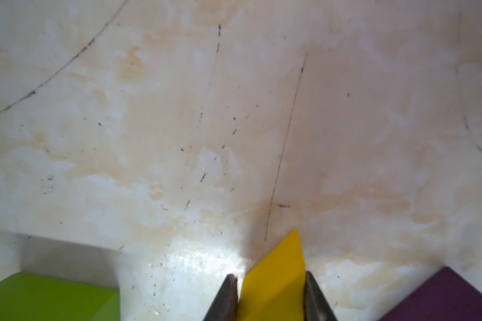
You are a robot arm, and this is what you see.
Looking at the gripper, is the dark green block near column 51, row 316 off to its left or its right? Left
